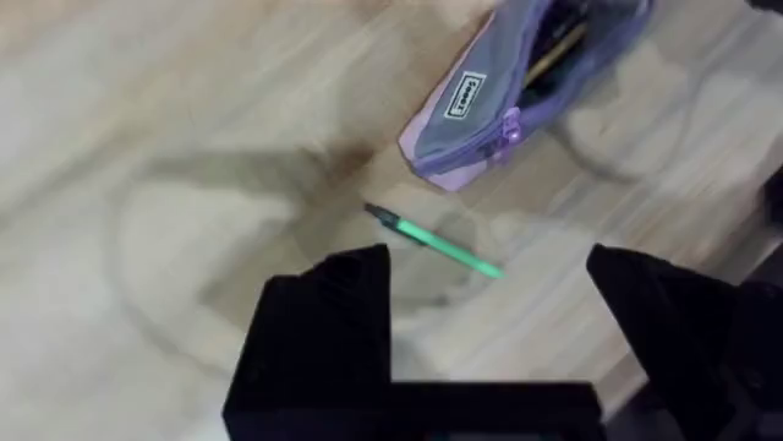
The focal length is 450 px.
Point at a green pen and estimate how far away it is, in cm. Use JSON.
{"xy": [400, 226], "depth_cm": 38.3}
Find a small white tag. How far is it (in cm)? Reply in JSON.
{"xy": [471, 81], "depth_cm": 34.4}
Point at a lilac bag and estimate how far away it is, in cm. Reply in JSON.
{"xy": [477, 120], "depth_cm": 32.2}
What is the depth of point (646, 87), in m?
0.45
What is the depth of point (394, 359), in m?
0.40
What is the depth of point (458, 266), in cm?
40.7
